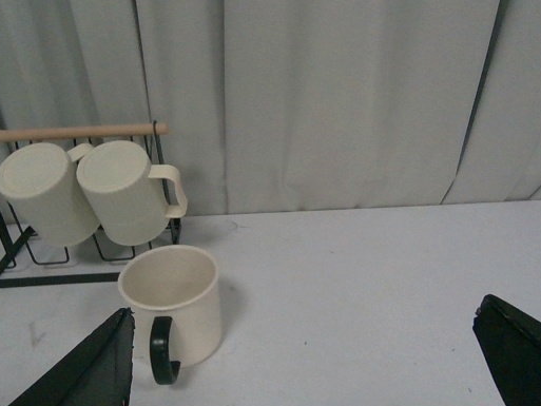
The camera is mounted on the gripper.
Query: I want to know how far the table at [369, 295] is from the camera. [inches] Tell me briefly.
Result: The estimated depth of the table at [369, 295] from the camera is 19.3 inches.
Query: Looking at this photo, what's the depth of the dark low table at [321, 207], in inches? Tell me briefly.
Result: The camera can't see the dark low table from here.
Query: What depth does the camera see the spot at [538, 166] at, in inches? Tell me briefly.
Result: The distance from the camera to the spot at [538, 166] is 25.3 inches.
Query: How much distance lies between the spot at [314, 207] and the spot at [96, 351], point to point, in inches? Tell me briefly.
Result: A string stretched from the spot at [314, 207] to the spot at [96, 351] would measure 23.0 inches.
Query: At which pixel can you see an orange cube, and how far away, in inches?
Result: I don't see the orange cube anywhere in the frame.
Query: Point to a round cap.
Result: This image doesn't seem to have a round cap in it.
